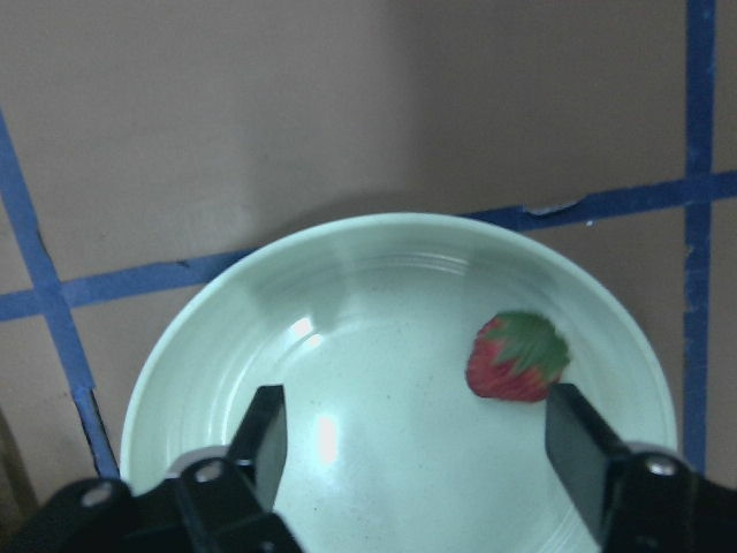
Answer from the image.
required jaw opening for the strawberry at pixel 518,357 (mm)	34
